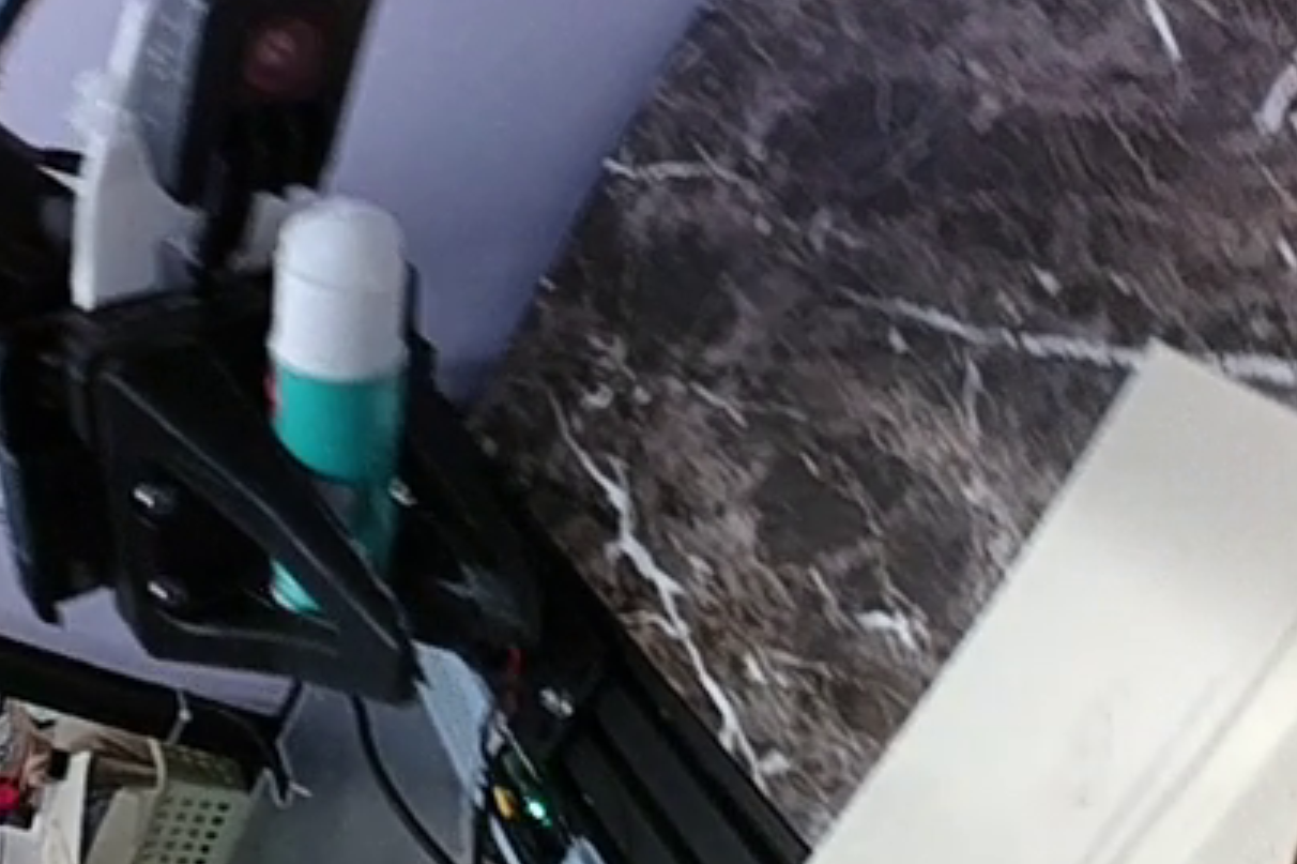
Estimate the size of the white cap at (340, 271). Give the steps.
True span ≈ 2.9 cm
Opposite edges: (335, 380), (344, 201)
Span in pixels = √((344 − 335)² + (380 − 201)²) = 179 px
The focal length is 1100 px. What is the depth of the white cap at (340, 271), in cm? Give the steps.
Depth = focal length × true span ÷ span in pixels = 1100 × 2.9 ÷ 179 = 17.8 cm
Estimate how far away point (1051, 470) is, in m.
0.357
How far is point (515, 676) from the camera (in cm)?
53.7
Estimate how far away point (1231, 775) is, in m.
0.268
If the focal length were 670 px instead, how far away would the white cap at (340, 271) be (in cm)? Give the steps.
Depth = focal length × true span ÷ span in pixels = 670 × 2.9 ÷ 179 = 10.9 cm
